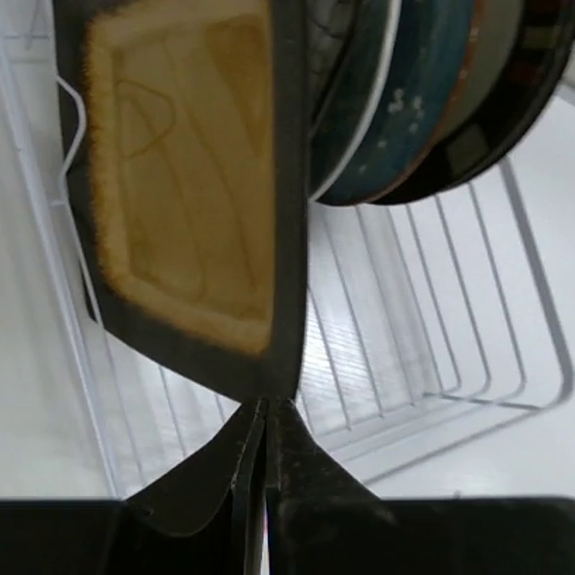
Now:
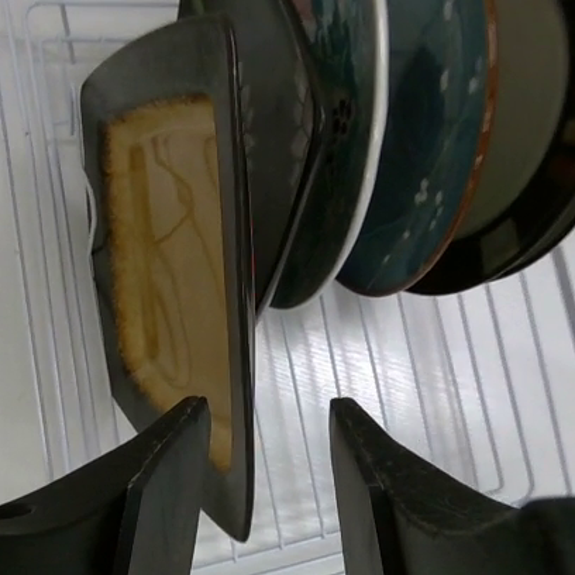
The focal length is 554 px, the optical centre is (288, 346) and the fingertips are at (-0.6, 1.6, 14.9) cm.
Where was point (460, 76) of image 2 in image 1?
out of view
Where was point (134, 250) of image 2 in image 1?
[117, 160]
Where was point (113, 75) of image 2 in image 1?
out of view
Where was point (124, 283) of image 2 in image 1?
[105, 196]
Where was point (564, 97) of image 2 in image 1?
[523, 6]
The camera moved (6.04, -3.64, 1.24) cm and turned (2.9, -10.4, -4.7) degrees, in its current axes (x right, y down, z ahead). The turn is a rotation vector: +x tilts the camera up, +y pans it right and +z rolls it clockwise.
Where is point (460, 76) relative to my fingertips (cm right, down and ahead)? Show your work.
Match in image 1: out of view, so can't triangulate
Depth ≈ 25.3 cm
Right of the camera = (x - centre x) × depth / focal length = (460 - 288) × 25.3 / 554 = 7.9 cm
Down from the camera = (y - centre y) × depth / focal length = (76 - 346) × 25.3 / 554 = -12.3 cm
From the fingertips = (right, down, depth) - fingertips = (7.9, -12.3, 25.3) - (-0.6, 1.6, 14.9) = (8.5, -13.9, 10.4) cm
Between the fingers? no
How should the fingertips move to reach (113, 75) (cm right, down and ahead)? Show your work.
Match in image 1: out of view, so can't triangulate
Depth ≈ 27.6 cm
Right of the camera ≈ -8.8 cm
Down from the camera ≈ -13.7 cm
From the fingertips = (right, down, depth) - fingertips = (-8.8, -13.7, 27.6) - (-0.6, 1.6, 14.9) = (-8.2, -15.3, 12.7) cm
Between the fingers? no
